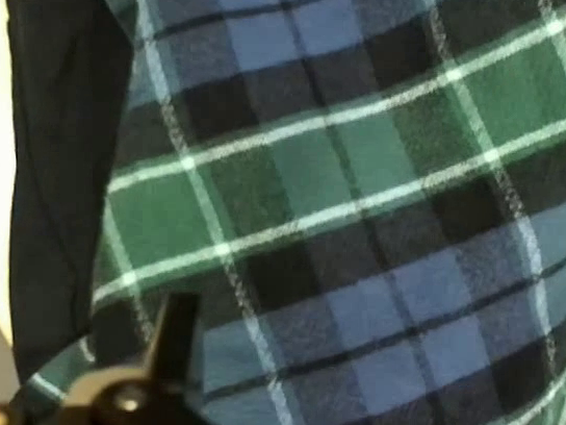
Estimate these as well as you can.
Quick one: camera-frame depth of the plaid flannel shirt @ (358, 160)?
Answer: 22.3 cm.
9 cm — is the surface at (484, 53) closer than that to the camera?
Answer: No.
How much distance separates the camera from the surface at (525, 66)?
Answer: 21.8 cm.
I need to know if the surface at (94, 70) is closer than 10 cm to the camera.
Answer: No.
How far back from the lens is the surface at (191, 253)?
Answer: 21.9 cm.
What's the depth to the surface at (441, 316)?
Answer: 22.0 cm.
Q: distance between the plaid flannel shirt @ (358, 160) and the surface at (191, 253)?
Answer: 5.5 cm.
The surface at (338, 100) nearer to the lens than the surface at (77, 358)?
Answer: Yes.
